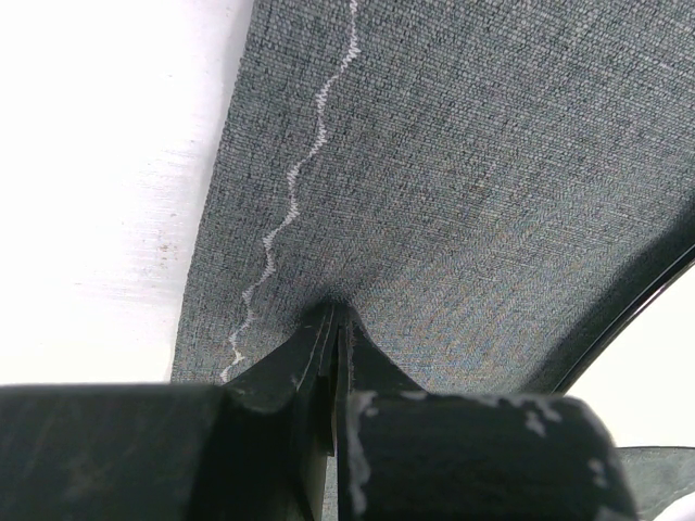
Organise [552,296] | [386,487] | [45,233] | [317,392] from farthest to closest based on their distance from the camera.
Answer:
[552,296] > [45,233] > [317,392] > [386,487]

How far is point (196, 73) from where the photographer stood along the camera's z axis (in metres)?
0.088

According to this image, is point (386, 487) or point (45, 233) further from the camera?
point (45, 233)

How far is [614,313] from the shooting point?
0.163m

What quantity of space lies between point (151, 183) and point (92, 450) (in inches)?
3.30

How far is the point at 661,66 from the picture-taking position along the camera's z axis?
10.7 cm

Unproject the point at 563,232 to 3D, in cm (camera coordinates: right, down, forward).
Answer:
(6.7, -1.0, 13.4)

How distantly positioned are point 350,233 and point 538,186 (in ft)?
0.184

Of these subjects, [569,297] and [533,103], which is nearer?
[533,103]

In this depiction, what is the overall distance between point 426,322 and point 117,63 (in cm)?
11.4

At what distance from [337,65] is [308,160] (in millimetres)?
23

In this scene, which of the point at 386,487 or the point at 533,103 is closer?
the point at 386,487

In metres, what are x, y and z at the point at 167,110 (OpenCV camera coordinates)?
(-0.040, -0.034, 0.092)

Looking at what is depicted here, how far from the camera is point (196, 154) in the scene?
100mm

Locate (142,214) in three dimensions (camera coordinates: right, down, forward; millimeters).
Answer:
(-53, -13, 107)

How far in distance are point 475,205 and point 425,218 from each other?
1.5 cm

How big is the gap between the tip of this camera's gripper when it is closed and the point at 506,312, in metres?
0.059

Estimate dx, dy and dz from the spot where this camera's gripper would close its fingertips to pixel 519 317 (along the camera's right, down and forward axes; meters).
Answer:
(0.065, 0.003, 0.003)

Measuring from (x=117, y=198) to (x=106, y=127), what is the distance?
0.059 ft

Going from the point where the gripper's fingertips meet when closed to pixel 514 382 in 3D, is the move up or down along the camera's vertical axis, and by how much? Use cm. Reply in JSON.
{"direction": "down", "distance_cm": 3.3}

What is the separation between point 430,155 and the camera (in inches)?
4.37

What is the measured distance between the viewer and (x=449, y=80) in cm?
10.1

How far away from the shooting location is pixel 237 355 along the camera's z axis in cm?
14.6

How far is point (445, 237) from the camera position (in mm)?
127

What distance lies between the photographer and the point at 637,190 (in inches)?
5.11

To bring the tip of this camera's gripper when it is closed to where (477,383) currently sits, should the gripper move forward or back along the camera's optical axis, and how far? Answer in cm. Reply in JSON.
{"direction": "forward", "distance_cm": 2.1}

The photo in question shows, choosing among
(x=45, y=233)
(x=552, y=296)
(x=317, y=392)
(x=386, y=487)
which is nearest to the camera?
(x=386, y=487)
